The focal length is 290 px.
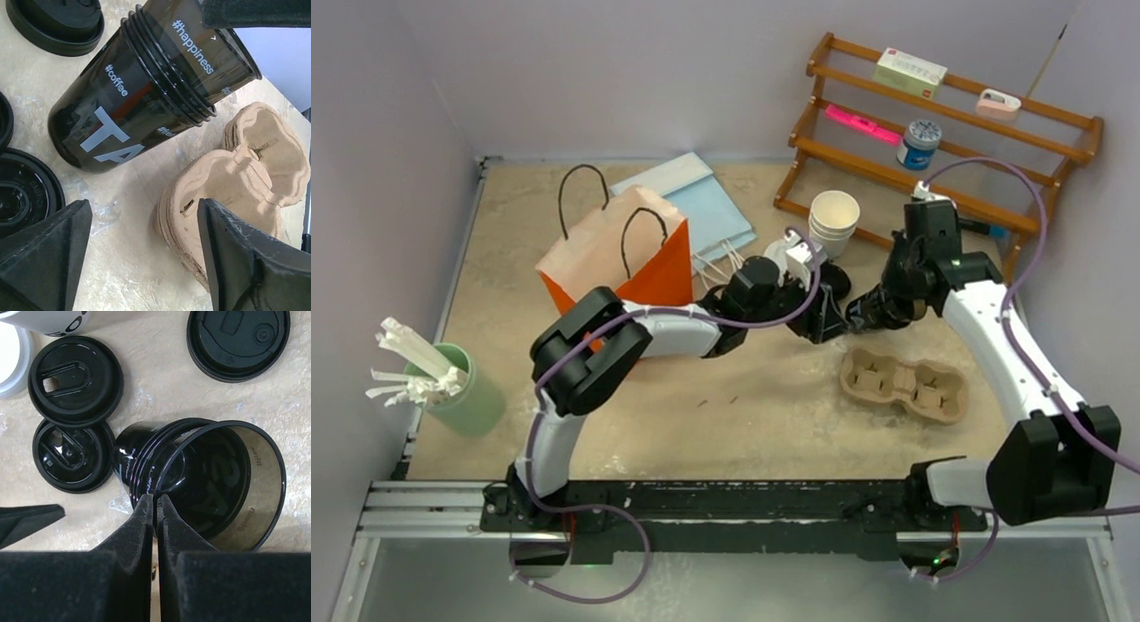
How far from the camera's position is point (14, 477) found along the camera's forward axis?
12.58 inches

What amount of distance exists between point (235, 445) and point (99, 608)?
16.9cm

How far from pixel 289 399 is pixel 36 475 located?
0.270 metres

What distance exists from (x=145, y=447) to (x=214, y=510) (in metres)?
0.067

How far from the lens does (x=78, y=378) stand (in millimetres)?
264

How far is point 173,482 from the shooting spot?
21.1cm

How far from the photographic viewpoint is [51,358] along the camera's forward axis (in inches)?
10.34

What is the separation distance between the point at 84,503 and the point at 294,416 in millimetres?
232

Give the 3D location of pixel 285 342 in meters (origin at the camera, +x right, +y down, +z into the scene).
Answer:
(0.112, -0.107, 0.249)

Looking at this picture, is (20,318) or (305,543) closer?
(20,318)

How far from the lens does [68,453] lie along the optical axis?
0.290 metres

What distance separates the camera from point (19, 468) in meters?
0.317

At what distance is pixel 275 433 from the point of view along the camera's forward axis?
0.920 ft

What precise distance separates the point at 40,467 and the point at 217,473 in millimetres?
184

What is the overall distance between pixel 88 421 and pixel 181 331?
0.122 meters

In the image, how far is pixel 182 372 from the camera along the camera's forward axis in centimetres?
27.9

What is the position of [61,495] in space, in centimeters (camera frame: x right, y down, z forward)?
(-10.3, 3.1, 31.7)

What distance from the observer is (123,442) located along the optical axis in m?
0.234

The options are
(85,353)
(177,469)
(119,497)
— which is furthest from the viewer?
(119,497)

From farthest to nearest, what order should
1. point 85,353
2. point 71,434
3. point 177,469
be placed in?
point 71,434 → point 85,353 → point 177,469

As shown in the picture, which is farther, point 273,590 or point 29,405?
point 29,405

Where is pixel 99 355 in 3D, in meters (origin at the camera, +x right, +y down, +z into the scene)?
(-0.051, -0.101, 0.264)
